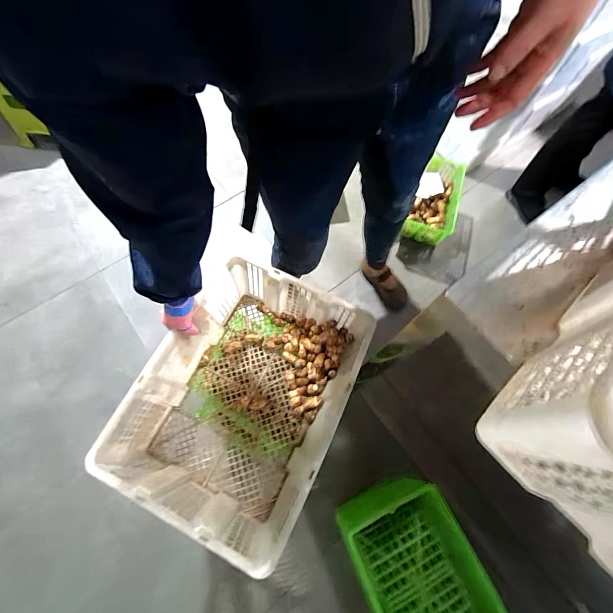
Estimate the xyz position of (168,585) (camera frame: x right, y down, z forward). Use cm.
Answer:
(-32.0, 64.4, 72.7)

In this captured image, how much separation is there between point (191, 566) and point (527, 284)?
3.097ft

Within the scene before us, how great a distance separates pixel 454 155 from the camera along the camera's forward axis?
133.8 centimetres

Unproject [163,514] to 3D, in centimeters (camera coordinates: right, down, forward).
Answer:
(-22.5, 32.7, 49.0)

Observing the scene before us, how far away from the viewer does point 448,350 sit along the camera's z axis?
1041 millimetres

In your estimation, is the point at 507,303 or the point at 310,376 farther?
the point at 310,376

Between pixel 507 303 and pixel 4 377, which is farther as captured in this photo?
pixel 4 377

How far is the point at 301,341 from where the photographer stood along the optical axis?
71.8 cm

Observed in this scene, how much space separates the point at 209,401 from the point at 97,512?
613 mm

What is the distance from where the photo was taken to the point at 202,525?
0.48 meters

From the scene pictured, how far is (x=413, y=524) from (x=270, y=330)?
21.37 inches

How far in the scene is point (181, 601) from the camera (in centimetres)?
71.9

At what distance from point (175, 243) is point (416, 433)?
2.903ft

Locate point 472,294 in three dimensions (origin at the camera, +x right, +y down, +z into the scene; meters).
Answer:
(0.185, -0.014, 0.352)

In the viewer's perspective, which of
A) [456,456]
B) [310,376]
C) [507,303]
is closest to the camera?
[507,303]

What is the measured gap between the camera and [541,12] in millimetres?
252

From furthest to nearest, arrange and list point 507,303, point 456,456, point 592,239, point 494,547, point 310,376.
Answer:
point 456,456 → point 494,547 → point 310,376 → point 592,239 → point 507,303

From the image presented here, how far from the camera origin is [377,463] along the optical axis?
0.99 m

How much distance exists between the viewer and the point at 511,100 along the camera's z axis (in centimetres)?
30.2

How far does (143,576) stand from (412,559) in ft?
2.07

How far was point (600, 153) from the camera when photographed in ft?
3.85

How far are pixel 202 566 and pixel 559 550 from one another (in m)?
0.85

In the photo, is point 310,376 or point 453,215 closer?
point 310,376
